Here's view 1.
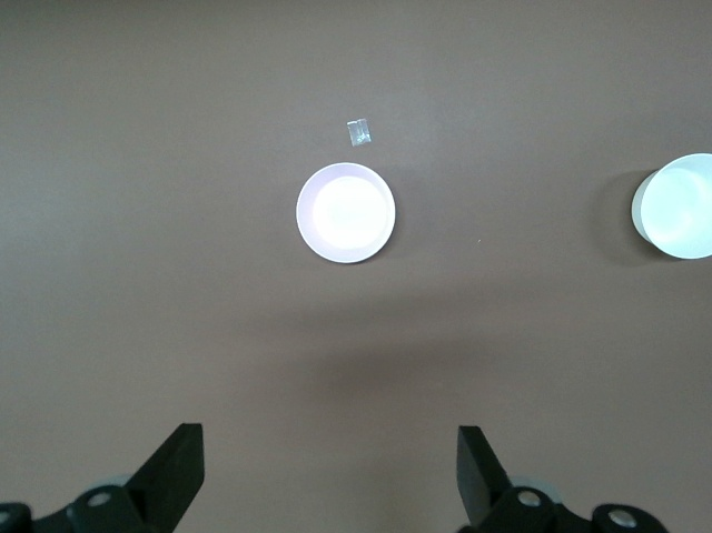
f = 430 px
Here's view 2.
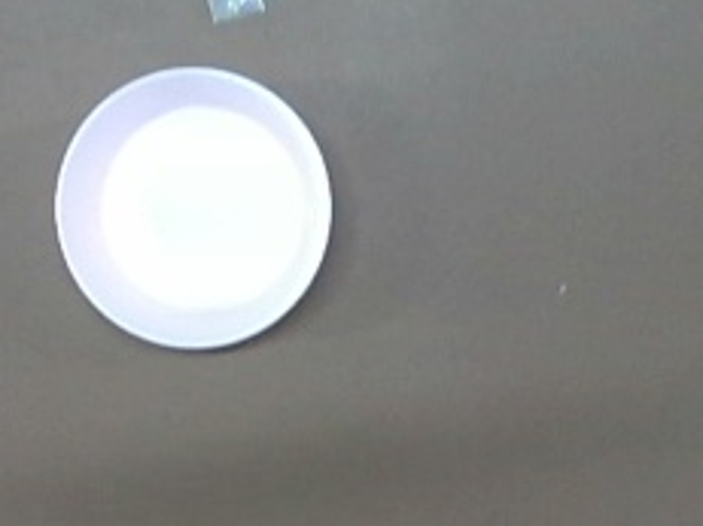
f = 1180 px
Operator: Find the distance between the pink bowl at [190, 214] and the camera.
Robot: about 0.543 metres
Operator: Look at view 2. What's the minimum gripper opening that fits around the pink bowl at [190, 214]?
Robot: about 0.122 metres
